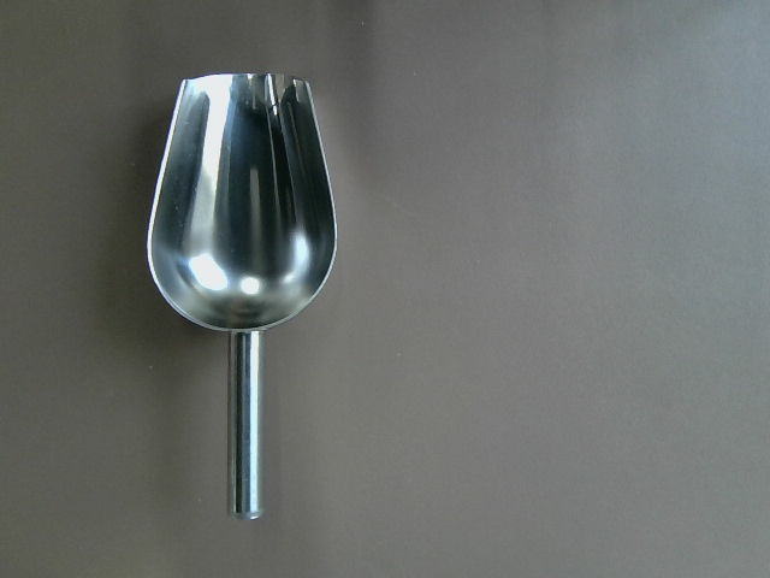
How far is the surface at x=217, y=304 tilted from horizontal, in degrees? 33°
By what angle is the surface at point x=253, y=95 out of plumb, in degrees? 85°
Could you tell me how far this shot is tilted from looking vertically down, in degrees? 4°
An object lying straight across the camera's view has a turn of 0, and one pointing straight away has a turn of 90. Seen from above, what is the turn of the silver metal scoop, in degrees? 90°
